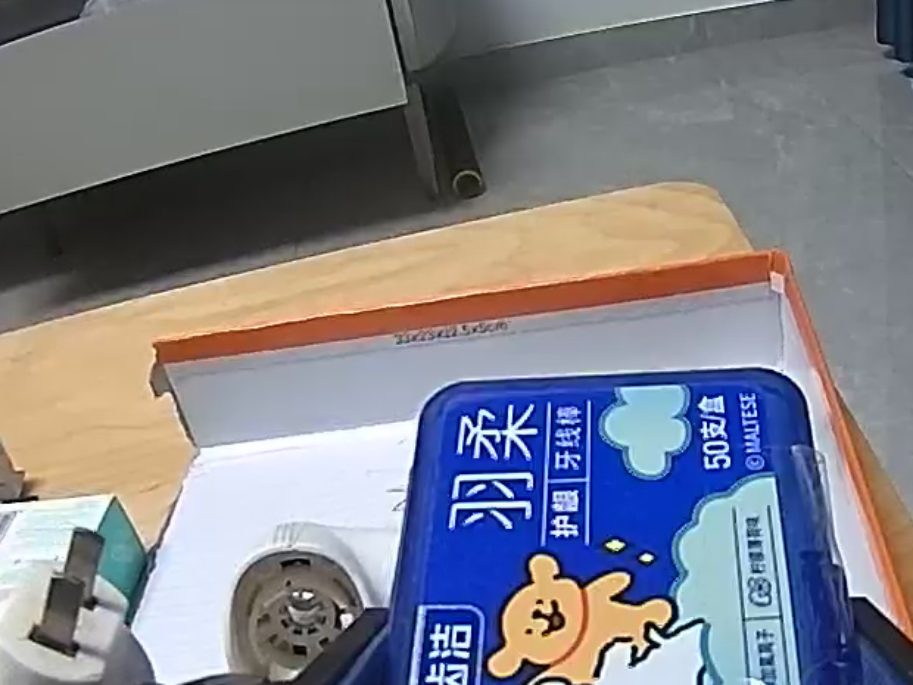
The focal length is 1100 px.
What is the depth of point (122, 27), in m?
1.10
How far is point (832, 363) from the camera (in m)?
1.02
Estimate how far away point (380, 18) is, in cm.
116.3
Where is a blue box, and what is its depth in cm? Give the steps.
Pixel: (620, 638)
Edge pixels: (389, 658), (856, 658)
Span in pixels = 856 - 389 = 467 px
Real span ≈ 5.2 cm
Distance from the camera = focal length · real span / span in pixels = 1100 · 5.2 / 467 = 12.2 cm
